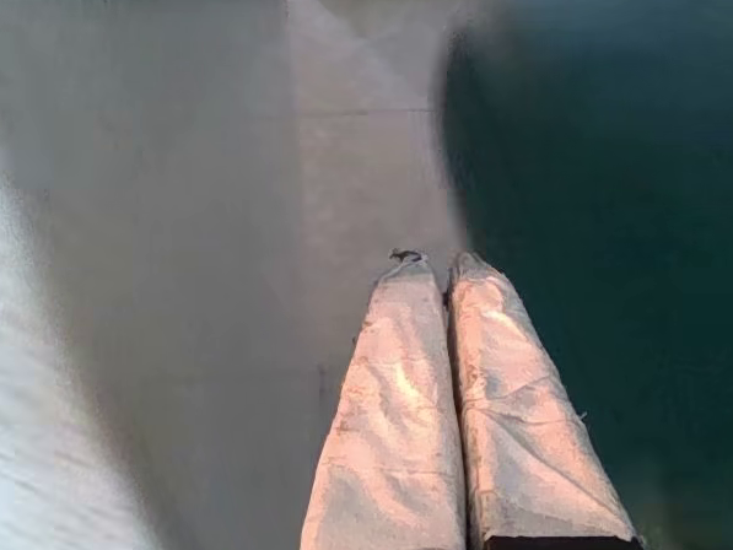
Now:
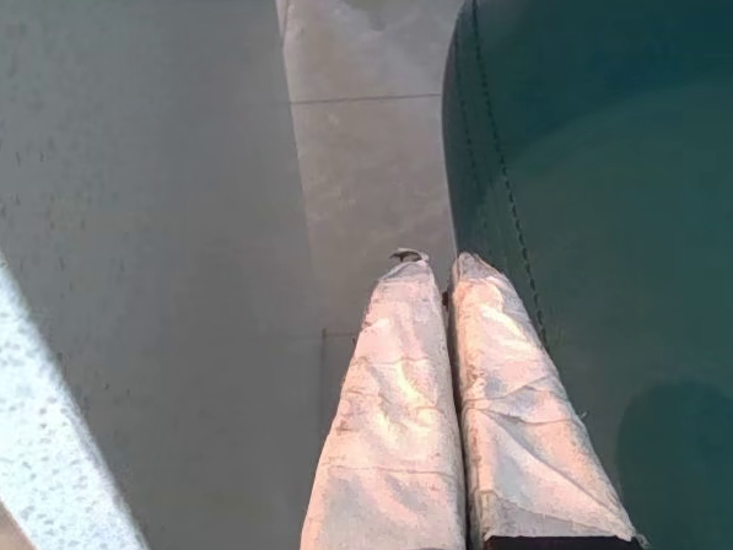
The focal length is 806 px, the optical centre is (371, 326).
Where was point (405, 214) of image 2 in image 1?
[400, 236]
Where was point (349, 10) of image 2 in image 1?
[330, 17]
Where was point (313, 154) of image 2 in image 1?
[301, 171]
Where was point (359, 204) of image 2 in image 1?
[352, 227]
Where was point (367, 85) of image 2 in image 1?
[353, 98]
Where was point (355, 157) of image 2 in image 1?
[345, 176]
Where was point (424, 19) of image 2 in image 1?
[407, 29]
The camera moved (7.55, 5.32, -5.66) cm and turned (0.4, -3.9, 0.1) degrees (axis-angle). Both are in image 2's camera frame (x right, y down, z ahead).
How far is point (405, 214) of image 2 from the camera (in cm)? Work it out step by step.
Same point in image 1: (400, 236)
Lens distortion: small
Without the rotation = (400, 236) rotated by (-0.4, 3.9, -0.1) degrees = (455, 241)
Disparity in x = 455 - 405 = 50 px
Pixels from centre = 455 - 371 = 84 px
Depth = (focal length * move right - pixels from centre * move ahead) / disparity = (806 * 7.55 - 84 * (-5.66)) / 50 = (6085.3 - (-475.44)) / 50 = 6560.74 / 50 = 131.2 cm
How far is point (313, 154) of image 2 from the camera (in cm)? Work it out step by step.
Same point in image 1: (301, 171)
Lens distortion: small
Without the rotation = (301, 171) rotated by (-0.4, 3.9, -0.1) degrees = (356, 177)
Disparity in x = 356 - 313 = 43 px
Pixels from centre = 356 - 371 = -15 px
Depth = (focal length * move right - pixels from centre * move ahead) / disparity = (806 * 7.55 - (-15) * (-5.66)) / 43 = (6085.3 - 84.9) / 43 = 6000.4 / 43 = 139.5 cm
